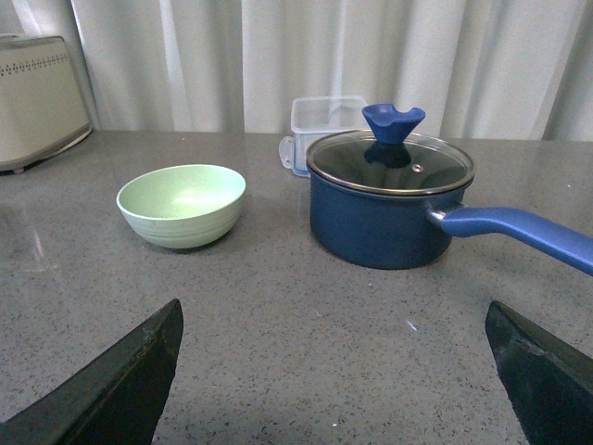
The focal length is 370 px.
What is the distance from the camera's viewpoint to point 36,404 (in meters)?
0.063

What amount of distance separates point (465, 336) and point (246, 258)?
8.41 inches

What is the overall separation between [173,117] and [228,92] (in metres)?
0.124

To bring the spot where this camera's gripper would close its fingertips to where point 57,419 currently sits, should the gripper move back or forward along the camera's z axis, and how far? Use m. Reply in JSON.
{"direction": "back", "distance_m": 0.040}

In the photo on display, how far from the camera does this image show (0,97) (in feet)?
1.720

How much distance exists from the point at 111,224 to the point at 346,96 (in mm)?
474

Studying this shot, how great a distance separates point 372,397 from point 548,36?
69.4cm

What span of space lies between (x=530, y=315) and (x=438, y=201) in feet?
0.405

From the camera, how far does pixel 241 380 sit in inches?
10.12

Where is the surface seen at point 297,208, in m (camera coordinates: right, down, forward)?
(0.001, -0.024, 0.474)

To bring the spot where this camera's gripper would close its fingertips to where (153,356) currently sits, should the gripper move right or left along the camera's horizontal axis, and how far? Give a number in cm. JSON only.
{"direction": "left", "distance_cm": 4.0}

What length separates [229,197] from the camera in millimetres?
435

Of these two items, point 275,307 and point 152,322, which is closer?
point 152,322

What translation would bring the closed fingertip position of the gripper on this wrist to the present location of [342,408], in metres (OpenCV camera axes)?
(0.022, 0.096, 0.138)

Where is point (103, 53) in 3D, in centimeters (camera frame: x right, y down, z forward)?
(-35.7, -32.0, 67.4)

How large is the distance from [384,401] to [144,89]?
0.730 metres

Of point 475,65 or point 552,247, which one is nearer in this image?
point 552,247

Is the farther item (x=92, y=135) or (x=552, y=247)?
(x=92, y=135)

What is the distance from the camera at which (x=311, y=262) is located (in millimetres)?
374

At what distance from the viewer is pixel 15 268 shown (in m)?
0.368

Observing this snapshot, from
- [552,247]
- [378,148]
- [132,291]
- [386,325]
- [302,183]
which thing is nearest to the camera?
[552,247]

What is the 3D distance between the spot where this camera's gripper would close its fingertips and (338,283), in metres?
0.250

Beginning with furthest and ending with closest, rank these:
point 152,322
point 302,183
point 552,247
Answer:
point 302,183 → point 552,247 → point 152,322

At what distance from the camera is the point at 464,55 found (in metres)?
0.662

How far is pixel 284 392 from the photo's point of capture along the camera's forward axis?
249mm

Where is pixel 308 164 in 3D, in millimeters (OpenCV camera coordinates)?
(11, -62, 370)

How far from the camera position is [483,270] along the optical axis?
0.363 m
